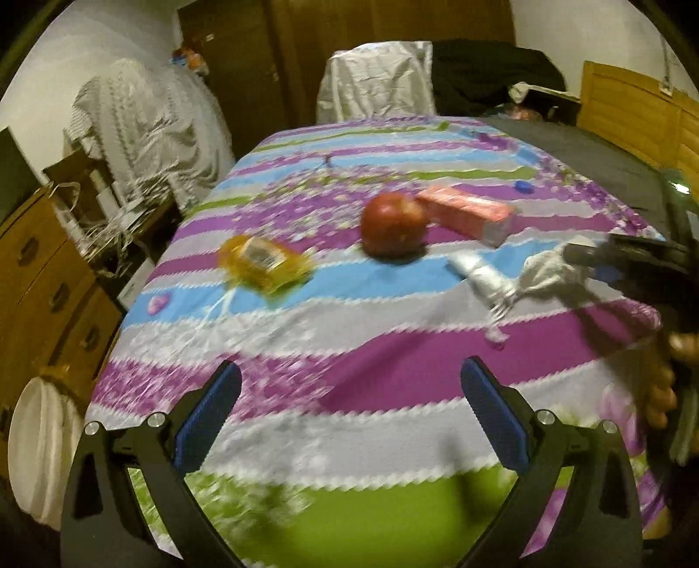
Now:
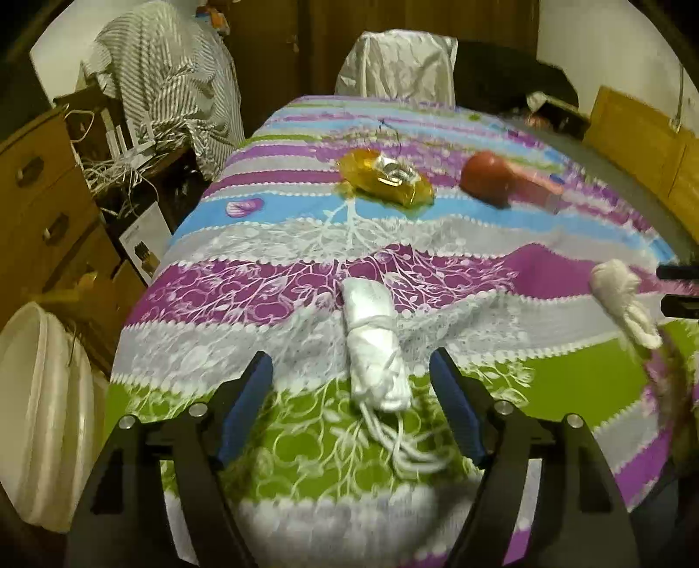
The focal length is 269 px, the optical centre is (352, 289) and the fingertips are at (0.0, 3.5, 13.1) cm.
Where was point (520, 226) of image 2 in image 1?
[414, 291]
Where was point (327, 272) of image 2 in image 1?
[184, 376]
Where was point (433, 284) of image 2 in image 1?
[251, 394]
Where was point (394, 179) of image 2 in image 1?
[258, 267]
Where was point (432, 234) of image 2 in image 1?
[271, 333]
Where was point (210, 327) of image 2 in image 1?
[119, 414]
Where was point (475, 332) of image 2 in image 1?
[257, 452]
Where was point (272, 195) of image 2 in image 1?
[179, 289]
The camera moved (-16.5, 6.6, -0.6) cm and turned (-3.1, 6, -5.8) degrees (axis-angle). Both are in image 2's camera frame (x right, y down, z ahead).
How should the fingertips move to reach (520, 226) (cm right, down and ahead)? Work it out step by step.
In image 1: (414, 291)
Lens distortion: too large to triangulate
Depth: about 26.5 cm
Right of the camera: about 19.9 cm
Down from the camera: about -7.4 cm
From the fingertips = (right, down, depth) - fingertips = (19.9, -7.4, 26.5) - (0.0, 3.5, 13.1) = (19.9, -10.9, 13.4) cm
Between the fingers? no
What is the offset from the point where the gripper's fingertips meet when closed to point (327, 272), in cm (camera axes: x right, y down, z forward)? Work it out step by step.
In image 1: (184, 376)
Lens distortion: too large to triangulate
Depth: about 19.3 cm
Right of the camera = (x - centre x) * depth / focal length = (327 - 352) * 19.3 / 269 = -1.8 cm
Down from the camera = (y - centre y) * depth / focal length = (272 - 289) * 19.3 / 269 = -1.2 cm
From the fingertips = (right, down, depth) - fingertips = (-1.8, -1.2, 19.3) - (0.0, 3.5, 13.1) = (-1.8, -4.7, 6.2) cm
Between the fingers? no
